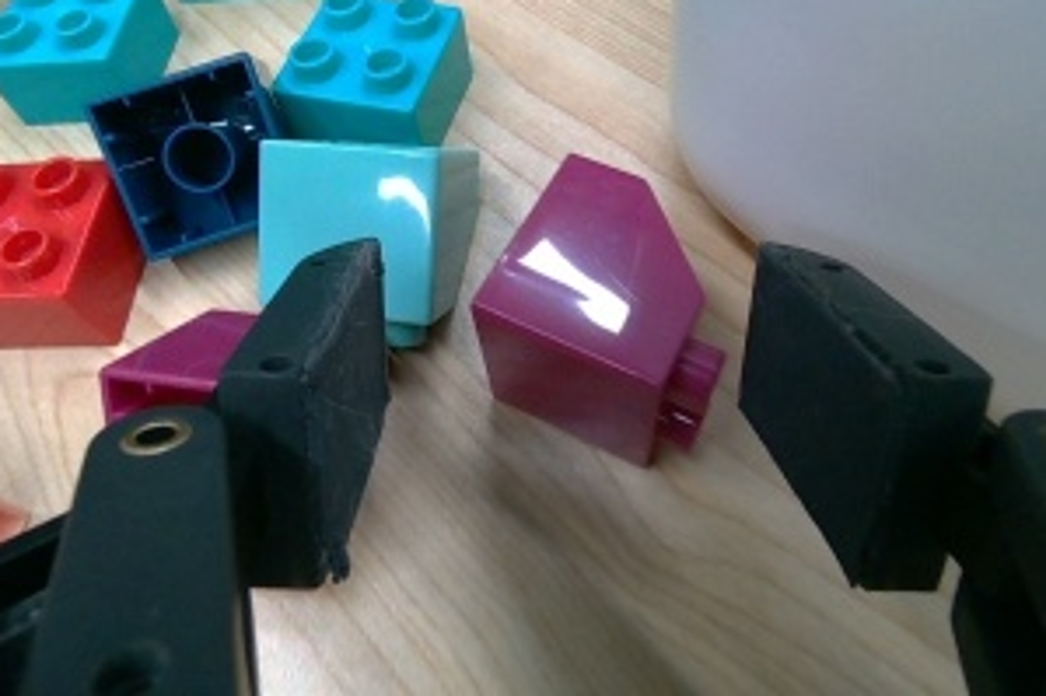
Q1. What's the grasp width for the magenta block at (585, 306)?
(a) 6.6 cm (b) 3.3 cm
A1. (b)

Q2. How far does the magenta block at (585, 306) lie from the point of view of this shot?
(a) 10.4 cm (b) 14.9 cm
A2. (a)

